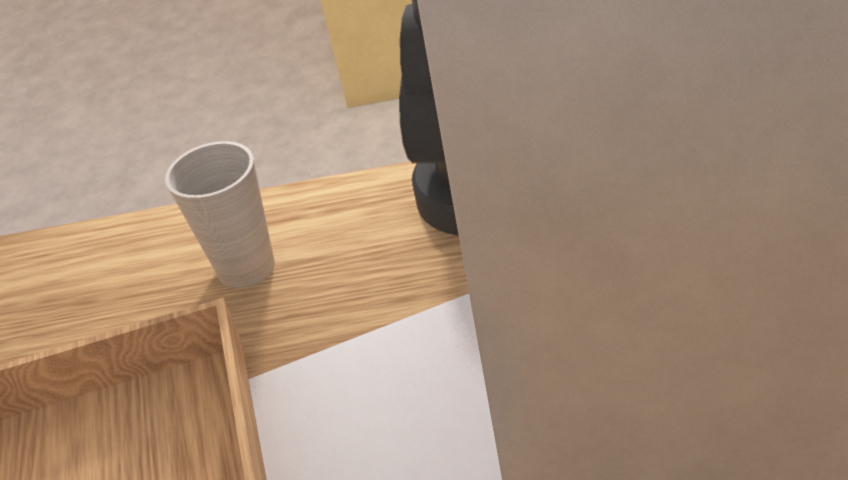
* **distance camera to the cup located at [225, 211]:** 81cm
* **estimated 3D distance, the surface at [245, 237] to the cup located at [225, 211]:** 4cm
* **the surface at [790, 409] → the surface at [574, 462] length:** 12cm
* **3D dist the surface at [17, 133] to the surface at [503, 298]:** 277cm
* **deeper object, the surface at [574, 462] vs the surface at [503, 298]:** The surface at [574, 462]
